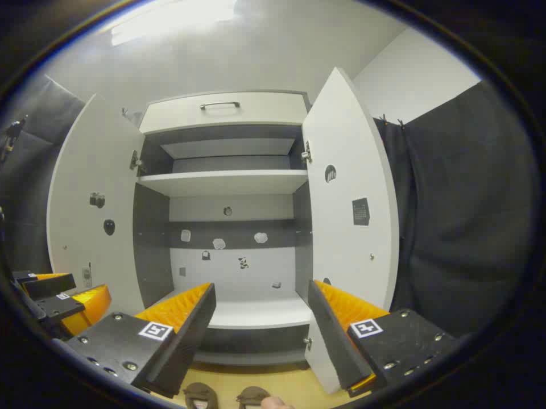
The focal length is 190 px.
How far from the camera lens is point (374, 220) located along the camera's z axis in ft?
0.654

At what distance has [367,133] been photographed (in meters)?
0.199

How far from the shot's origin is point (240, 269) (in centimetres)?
65.8

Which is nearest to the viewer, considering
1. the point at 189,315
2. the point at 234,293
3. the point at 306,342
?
the point at 189,315

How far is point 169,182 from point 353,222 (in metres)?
0.475

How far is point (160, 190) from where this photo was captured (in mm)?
541

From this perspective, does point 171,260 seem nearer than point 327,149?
No

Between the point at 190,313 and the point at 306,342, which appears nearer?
the point at 190,313

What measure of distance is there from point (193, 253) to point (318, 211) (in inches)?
20.73

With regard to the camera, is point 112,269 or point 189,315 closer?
point 189,315

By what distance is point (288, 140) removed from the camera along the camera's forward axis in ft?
1.893

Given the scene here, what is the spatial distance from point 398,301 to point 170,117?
1.380 m

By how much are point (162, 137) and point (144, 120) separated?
0.339 feet

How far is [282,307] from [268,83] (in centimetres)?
147.2

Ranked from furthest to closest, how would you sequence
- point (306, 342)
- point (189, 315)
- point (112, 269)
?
point (306, 342), point (112, 269), point (189, 315)

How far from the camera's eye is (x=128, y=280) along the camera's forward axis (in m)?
0.304

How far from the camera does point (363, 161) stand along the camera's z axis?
0.710 feet

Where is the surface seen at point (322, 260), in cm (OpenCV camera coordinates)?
(10.6, 13.3, 35.7)

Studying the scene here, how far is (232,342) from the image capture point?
0.470 meters

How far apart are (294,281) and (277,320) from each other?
277 millimetres

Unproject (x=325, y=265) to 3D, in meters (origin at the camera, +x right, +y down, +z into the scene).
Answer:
(0.108, 0.141, 0.344)

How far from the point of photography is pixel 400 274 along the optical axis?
2.332 feet

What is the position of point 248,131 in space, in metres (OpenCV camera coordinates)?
(-0.069, -0.246, 0.498)
